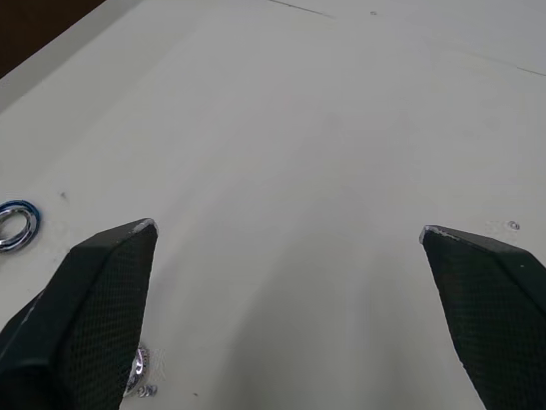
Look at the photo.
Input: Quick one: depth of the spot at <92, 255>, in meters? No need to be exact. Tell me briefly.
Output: About 0.07 m from the camera.
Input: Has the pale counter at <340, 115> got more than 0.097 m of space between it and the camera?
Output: Yes
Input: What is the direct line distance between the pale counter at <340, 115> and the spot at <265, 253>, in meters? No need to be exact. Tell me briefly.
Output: Best guess: 0.08 m.
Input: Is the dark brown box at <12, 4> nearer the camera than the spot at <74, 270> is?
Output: No
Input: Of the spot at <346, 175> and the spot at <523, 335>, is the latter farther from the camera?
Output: No
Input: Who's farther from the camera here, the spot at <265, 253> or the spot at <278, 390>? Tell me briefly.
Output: The spot at <265, 253> lies farther out.
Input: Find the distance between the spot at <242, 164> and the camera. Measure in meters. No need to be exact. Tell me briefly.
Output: Roughly 0.17 m from the viewpoint.
